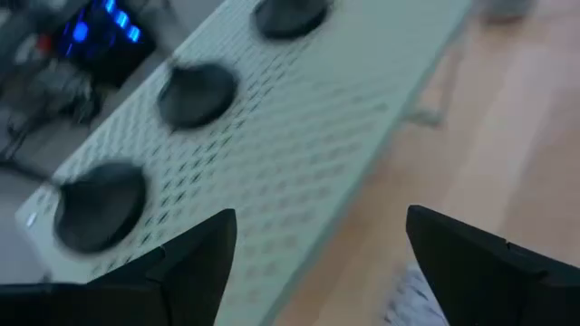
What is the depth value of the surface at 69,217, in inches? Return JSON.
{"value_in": 7.0}
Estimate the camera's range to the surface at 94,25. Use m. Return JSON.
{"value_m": 1.881}
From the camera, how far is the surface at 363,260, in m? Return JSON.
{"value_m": 0.266}
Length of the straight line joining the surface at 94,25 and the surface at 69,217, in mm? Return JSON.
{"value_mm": 2258}
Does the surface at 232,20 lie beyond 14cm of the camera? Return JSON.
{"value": true}
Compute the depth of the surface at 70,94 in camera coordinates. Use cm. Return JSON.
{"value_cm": 215.3}
